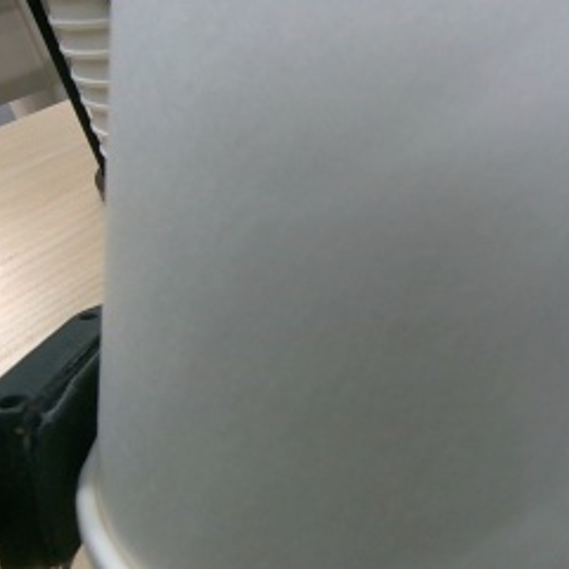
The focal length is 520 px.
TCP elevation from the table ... 7.5 cm
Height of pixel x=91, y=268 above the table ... 0.0 cm
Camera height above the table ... 15.6 cm
